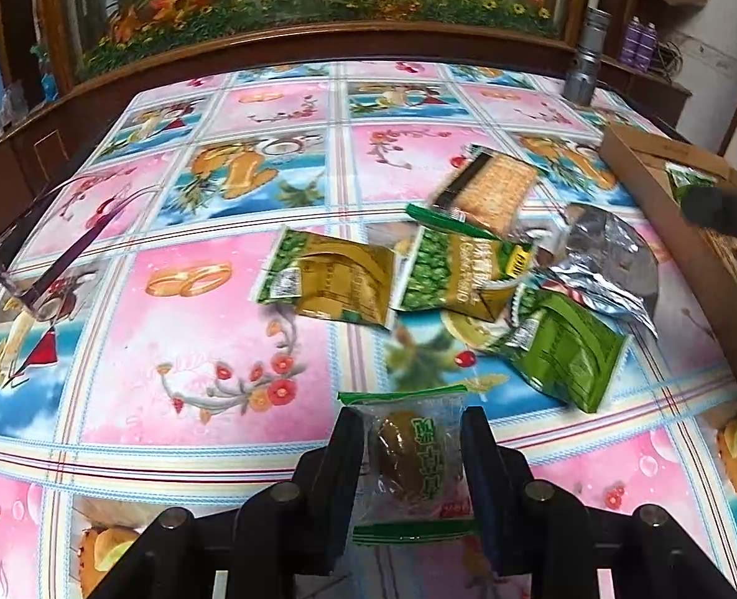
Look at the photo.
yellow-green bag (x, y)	<330, 285>
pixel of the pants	Not in view
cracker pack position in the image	<492, 191>
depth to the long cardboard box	6.2 in
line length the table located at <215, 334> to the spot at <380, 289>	3.2 in
